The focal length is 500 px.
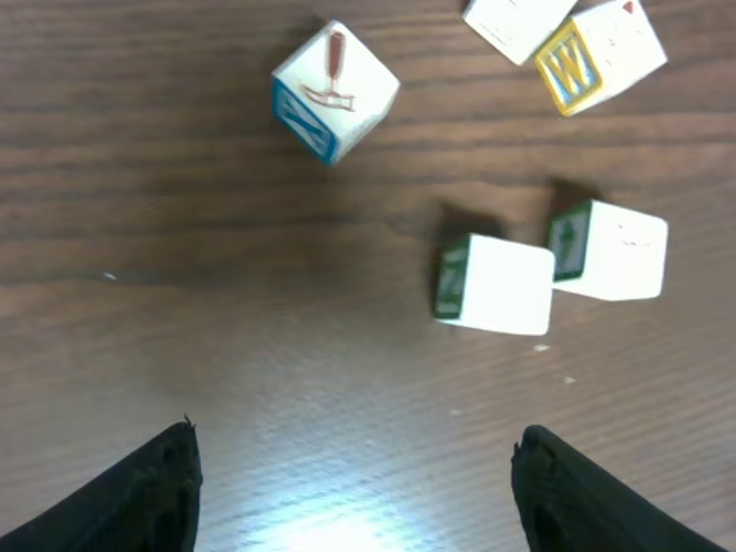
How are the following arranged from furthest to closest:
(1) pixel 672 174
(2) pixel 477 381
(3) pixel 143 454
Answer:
(1) pixel 672 174 → (2) pixel 477 381 → (3) pixel 143 454

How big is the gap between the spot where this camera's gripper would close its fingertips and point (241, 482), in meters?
0.098

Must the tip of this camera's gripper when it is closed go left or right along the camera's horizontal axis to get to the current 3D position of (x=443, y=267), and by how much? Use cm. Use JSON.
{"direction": "right", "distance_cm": 3.2}

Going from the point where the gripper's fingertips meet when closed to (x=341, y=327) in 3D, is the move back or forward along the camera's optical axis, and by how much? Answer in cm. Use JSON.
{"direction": "forward", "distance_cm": 9.3}

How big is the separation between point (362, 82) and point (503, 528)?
17.4 cm

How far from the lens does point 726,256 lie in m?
0.228

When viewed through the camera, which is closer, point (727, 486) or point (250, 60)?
point (250, 60)

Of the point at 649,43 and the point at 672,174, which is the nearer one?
the point at 649,43

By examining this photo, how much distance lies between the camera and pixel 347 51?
0.168 metres

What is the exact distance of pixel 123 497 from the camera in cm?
6.6

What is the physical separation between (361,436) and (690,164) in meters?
0.191

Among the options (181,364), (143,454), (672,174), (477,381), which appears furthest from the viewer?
(672,174)

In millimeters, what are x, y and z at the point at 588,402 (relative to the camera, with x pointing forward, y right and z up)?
(206, 90, -52)

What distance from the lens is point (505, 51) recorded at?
212 mm

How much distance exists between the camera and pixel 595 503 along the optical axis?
0.065 meters

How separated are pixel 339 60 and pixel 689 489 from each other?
8.77 inches

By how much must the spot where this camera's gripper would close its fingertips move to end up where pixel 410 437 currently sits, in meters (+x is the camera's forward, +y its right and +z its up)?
(0.094, 0.019, -0.027)

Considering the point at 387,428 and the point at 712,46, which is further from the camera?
the point at 712,46

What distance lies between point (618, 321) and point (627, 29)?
11.6 centimetres

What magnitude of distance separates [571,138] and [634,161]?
0.032 m

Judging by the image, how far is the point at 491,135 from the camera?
20.9cm

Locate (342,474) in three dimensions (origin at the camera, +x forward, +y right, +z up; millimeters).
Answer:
(182, -9, -73)

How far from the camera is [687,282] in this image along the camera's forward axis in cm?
22.2

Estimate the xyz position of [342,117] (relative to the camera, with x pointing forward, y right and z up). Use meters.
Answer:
(0.165, -0.009, 0.053)

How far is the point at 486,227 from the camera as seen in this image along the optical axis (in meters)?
0.204

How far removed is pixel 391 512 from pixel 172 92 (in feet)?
0.579

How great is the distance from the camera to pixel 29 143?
172 mm
